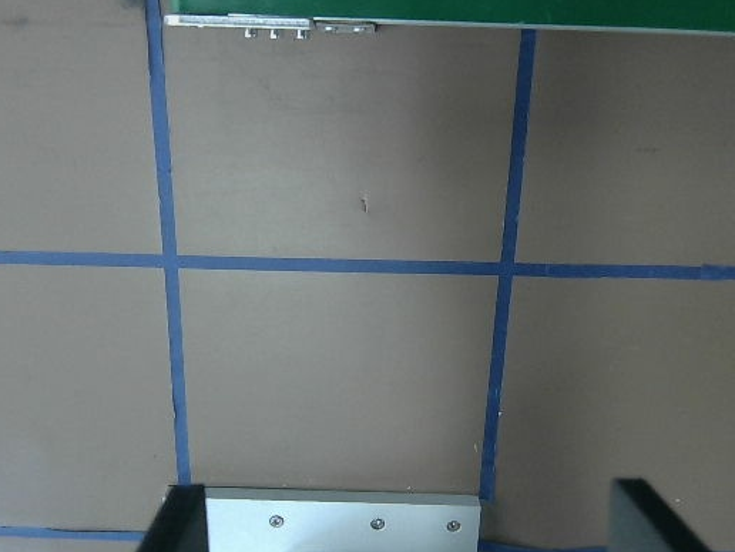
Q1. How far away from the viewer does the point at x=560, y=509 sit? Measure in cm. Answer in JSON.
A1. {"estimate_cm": 53.7}

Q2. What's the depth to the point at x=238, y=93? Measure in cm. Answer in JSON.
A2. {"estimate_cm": 43.1}

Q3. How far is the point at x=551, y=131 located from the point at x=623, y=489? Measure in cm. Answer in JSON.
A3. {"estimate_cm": 33.8}

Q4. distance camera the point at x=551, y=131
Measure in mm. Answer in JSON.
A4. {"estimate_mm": 439}

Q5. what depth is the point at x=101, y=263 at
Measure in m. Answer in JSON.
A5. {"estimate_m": 0.470}

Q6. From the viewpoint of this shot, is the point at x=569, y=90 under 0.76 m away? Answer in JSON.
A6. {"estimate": true}

